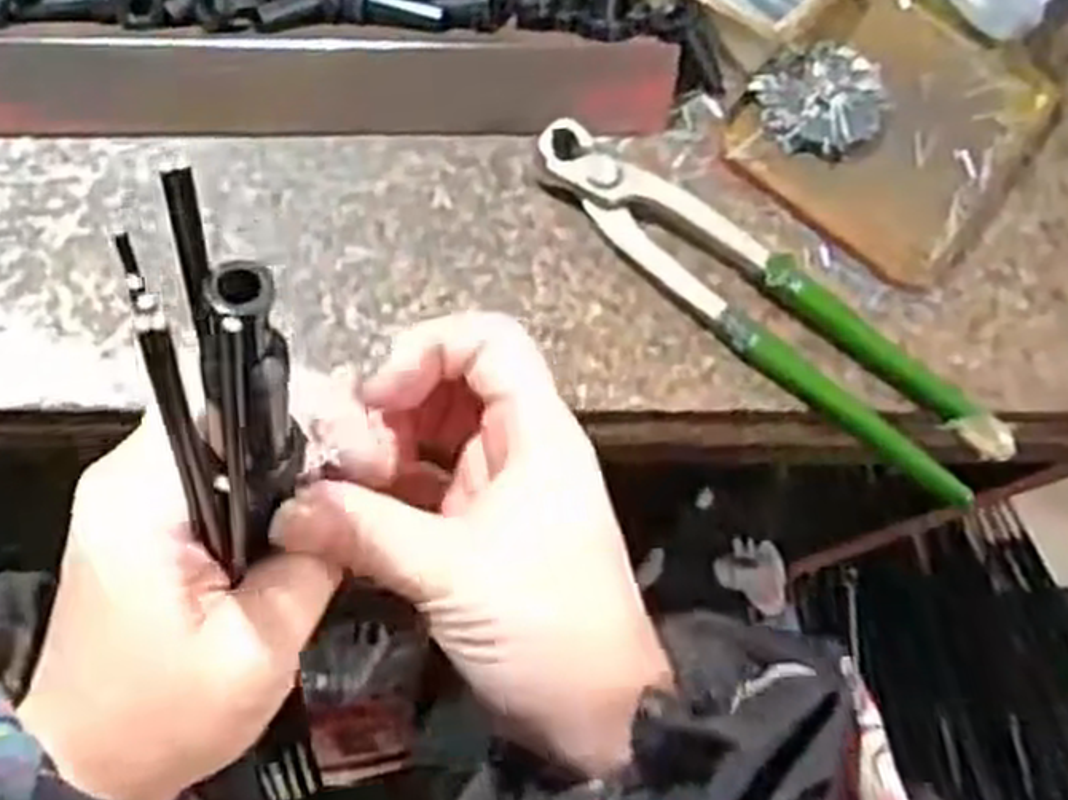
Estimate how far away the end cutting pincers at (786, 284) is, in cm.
44.9
